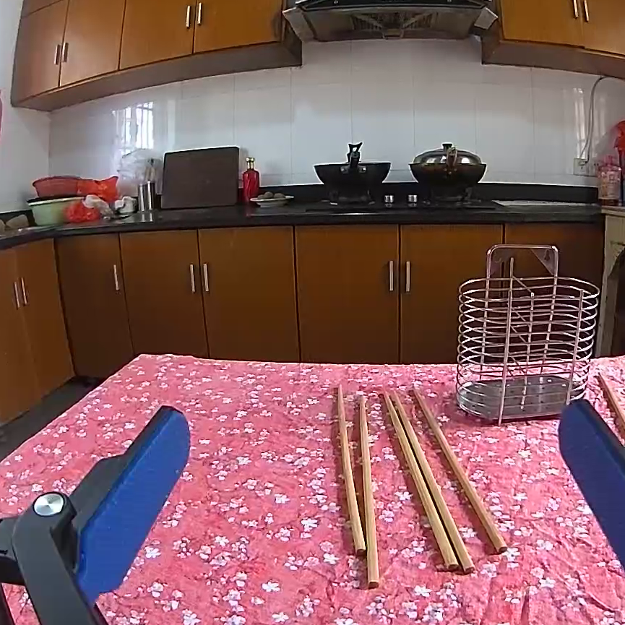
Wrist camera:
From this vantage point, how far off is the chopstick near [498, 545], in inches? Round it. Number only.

10

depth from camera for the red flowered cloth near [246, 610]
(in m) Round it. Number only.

0.19

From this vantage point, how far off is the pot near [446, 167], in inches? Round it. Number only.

66

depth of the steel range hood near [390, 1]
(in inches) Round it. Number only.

59

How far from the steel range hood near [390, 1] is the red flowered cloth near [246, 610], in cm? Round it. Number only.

181

